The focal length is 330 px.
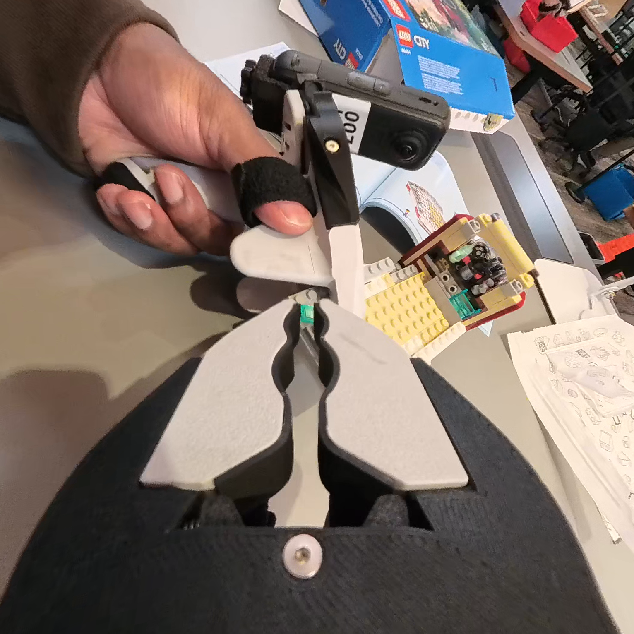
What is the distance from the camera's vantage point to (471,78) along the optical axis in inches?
16.19

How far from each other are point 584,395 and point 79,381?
16.87 inches

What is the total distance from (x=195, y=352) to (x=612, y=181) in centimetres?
434.5

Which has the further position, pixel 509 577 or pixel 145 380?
pixel 145 380

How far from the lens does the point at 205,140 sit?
0.515ft

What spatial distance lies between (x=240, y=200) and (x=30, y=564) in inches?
5.42

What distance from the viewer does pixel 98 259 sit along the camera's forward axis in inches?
7.63

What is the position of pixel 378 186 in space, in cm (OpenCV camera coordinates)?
(5.9, -12.6, 32.8)

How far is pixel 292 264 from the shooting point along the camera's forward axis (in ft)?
0.502

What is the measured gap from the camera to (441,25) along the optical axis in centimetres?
39.8

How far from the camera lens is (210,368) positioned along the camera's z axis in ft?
0.298

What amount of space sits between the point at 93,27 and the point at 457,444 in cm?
21.5

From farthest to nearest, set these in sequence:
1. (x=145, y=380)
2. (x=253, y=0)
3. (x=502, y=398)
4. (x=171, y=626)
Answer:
(x=253, y=0) → (x=502, y=398) → (x=145, y=380) → (x=171, y=626)

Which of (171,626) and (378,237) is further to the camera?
(378,237)

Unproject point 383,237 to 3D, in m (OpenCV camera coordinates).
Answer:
(0.063, -0.075, 0.323)

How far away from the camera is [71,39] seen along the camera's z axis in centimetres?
14.9

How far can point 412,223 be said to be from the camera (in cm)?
30.6

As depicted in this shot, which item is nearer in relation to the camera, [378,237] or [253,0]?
[378,237]

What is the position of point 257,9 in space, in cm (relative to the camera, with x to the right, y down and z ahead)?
(-6.8, -34.7, 38.6)

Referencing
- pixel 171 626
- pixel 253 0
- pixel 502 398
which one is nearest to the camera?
pixel 171 626

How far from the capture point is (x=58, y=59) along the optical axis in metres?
0.151

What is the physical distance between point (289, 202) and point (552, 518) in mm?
137

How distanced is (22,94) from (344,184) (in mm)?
161
